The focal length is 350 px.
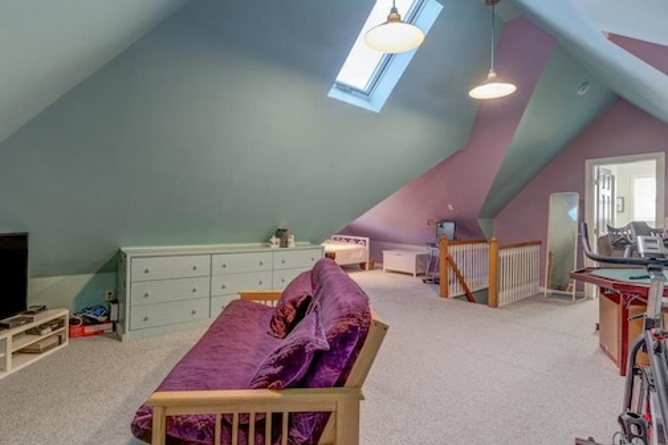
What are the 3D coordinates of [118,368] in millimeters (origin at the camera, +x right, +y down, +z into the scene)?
(-1675, 1145, 2712)

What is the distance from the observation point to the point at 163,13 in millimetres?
2274

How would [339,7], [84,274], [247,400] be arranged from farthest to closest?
[84,274] → [339,7] → [247,400]

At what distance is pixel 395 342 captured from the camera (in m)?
3.43

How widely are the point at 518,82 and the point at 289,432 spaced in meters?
4.68

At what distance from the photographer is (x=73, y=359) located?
2.87m

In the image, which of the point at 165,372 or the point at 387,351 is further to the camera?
the point at 387,351

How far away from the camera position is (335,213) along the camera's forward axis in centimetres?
519

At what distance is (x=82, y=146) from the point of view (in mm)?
2674

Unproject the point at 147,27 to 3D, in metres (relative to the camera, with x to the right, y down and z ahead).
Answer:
(-1.18, -1.24, 2.29)

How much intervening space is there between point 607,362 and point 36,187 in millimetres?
4852

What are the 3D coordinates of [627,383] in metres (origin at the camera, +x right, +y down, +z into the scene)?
(1.49, 0.82, 1.76)

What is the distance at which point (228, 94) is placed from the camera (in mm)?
2970

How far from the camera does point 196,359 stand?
5.70ft

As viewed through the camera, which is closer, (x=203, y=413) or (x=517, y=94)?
(x=203, y=413)

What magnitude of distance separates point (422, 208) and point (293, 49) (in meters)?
4.81

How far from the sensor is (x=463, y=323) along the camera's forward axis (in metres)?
4.05

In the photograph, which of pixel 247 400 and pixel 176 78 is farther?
pixel 176 78

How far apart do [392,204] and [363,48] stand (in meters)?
4.14

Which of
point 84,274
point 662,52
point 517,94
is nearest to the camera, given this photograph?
point 662,52

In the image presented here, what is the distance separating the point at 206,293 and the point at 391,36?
301 centimetres

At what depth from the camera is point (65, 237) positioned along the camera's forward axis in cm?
322

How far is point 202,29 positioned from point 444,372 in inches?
123
